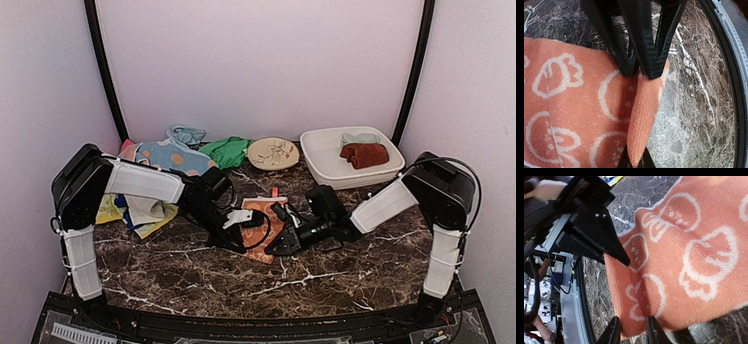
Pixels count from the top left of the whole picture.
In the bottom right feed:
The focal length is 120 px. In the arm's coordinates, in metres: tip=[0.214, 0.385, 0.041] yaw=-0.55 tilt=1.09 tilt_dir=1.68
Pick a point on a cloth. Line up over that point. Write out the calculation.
Cloth: at (681, 264)
Where the gripper would land: (633, 321)
Gap right in the image ≈ 0.043 m
Gap up in the image ≈ 0.043 m
Image right, in the arm's axes = (cos(yaw), sin(yaw)) = (cos(-0.55), sin(-0.55)) = (0.853, -0.523)
Image up, in the arm's axes = (-sin(yaw), cos(yaw)) = (0.523, 0.853)
Move = gap right · image right + gap up · image up = 0.043 · (0.853, -0.523) + 0.043 · (0.523, 0.853) = (0.059, 0.014) m
New position = tip + move = (0.214, 0.385) + (0.059, 0.014) = (0.273, 0.399) m
Length of the move = √(0.059² + 0.014²) = 0.061 m
Already lined up (within 0.02 m)? 0.061 ≥ 0.02, so no
